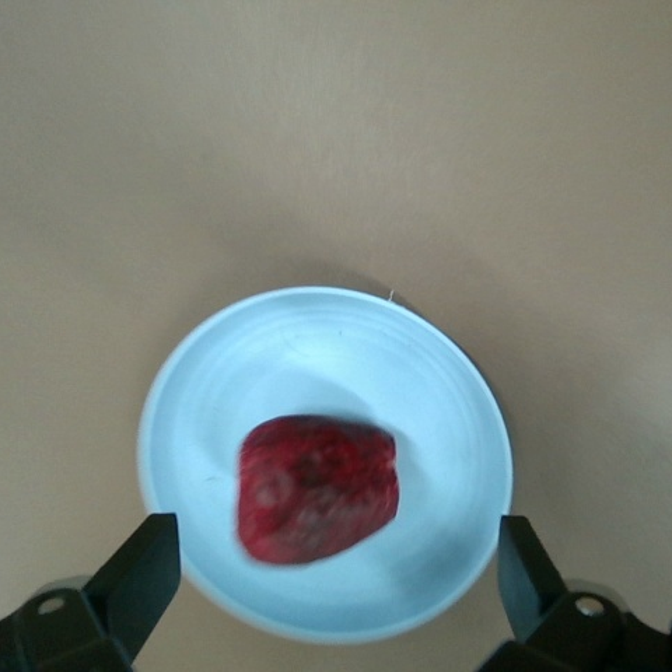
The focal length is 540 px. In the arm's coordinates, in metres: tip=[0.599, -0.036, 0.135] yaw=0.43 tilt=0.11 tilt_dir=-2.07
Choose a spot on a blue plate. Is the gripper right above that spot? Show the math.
Blue plate: pixel (325, 349)
Where the gripper would land: (368, 443)
Offset right in the picture ≈ -0.026 m
Offset up in the picture ≈ 0.038 m
Picture right, in the arm's axes = (cos(yaw), sin(yaw)) = (cos(0.43), sin(0.43)) = (0.909, 0.417)
Picture up, in the arm's axes = (-sin(yaw), cos(yaw)) = (-0.417, 0.909)
Move = offset right × picture right + offset up × picture up = -0.026 × (0.909, 0.417) + 0.038 × (-0.417, 0.909) = (-0.039, 0.024) m
Goal = tip + move = (0.599, -0.036) + (-0.039, 0.024) = (0.560, -0.012) m
Distance to move = √((-0.039)² + 0.024²) = 0.046 m
Lined up (within 0.02 m)? 0.046 ≥ 0.02, so no
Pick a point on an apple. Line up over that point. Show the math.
Apple: pixel (317, 487)
Where the gripper would land: (368, 443)
Offset right in the picture ≈ -0.021 m
Offset up in the picture ≈ -0.012 m
Picture right, in the arm's axes = (cos(yaw), sin(yaw)) = (cos(0.43), sin(0.43)) = (0.909, 0.417)
Picture up, in the arm's axes = (-sin(yaw), cos(yaw)) = (-0.417, 0.909)
Move = offset right × picture right + offset up × picture up = -0.021 × (0.909, 0.417) + (-0.012) × (-0.417, 0.909) = (-0.014, -0.020) m
Goal = tip + move = (0.599, -0.036) + (-0.014, -0.020) = (0.585, -0.056) m
Distance to move = √((-0.014)² + (-0.020)²) = 0.024 m
Lined up to begin with (within 0.02 m)? 0.024 ≥ 0.02, so no
